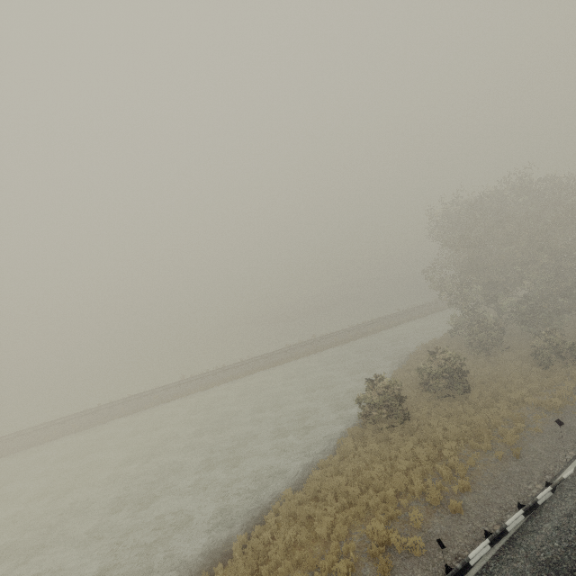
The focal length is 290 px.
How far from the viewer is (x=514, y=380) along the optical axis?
64.1ft

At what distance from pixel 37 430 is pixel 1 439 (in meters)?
3.48

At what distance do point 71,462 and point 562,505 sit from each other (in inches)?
1229

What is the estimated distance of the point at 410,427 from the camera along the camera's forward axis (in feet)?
54.4

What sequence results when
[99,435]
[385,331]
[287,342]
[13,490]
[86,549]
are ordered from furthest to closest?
[287,342], [385,331], [99,435], [13,490], [86,549]

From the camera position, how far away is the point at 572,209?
75.7 feet

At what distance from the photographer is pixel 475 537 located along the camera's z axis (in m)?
9.97

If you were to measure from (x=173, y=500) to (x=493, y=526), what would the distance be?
15.1m

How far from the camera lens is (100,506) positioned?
663 inches

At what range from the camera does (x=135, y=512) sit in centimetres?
1564

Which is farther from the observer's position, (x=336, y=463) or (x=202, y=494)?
(x=202, y=494)

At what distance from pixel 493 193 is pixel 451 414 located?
2025cm

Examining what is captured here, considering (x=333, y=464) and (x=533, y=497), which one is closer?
(x=533, y=497)

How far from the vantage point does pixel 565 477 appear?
11336 mm

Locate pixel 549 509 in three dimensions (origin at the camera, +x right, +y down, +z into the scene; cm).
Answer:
(929, 788, 1023)

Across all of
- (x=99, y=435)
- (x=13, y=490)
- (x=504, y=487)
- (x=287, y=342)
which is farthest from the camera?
(x=287, y=342)

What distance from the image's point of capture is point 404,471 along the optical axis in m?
13.8

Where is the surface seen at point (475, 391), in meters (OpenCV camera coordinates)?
(12.35, 6.78, 18.95)

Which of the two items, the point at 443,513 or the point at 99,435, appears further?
the point at 99,435
